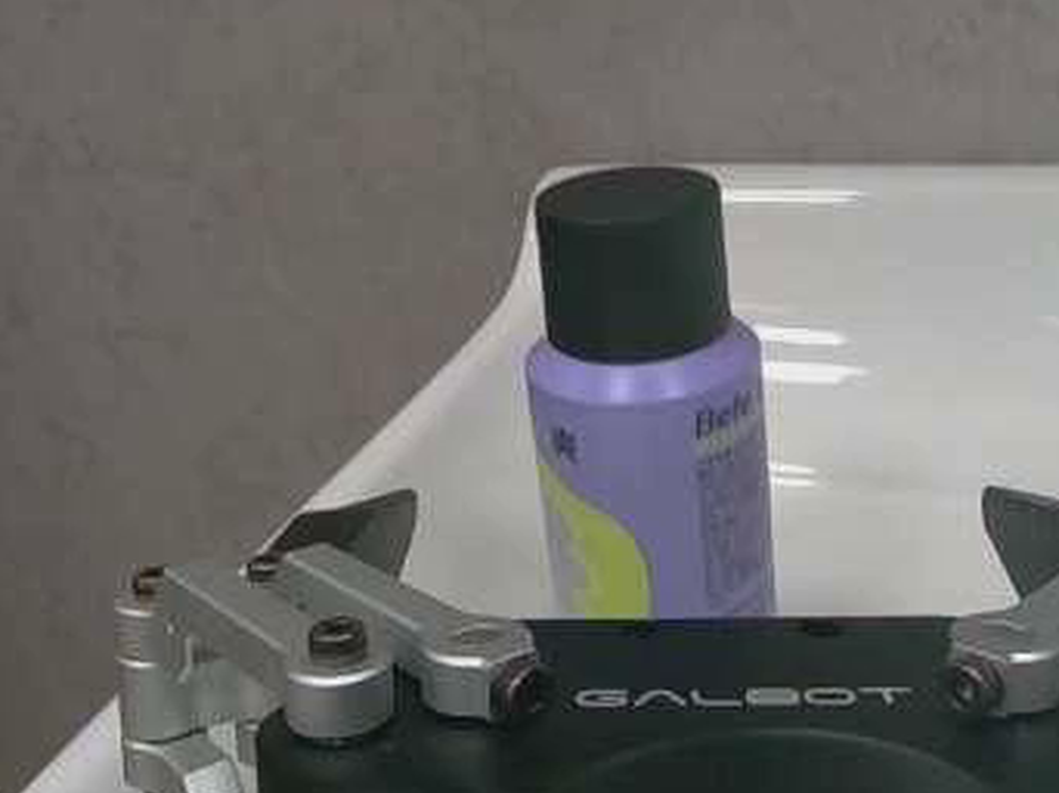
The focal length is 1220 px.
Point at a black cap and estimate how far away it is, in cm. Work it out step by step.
Position in the image: (630, 240)
Endpoints: (625, 167), (640, 359)
Apparent span = sqrt((640 - 625)**2 + (359 - 167)**2) = 193 px
Physical span ~ 3.5 cm
Depth = focal length * physical span / apparent span = 1220 * 3.5 / 193 = 22.1 cm
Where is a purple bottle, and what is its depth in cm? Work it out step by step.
Position in the image: (645, 385)
Endpoints: (531, 401), (760, 387)
Apparent span = sqrt((760 - 531)**2 + (401 - 387)**2) = 229 px
Physical span ~ 4.1 cm
Depth = focal length * physical span / apparent span = 1220 * 4.1 / 229 = 21.8 cm
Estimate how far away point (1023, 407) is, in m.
0.35
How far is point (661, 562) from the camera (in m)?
0.22
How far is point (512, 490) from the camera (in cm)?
31.2
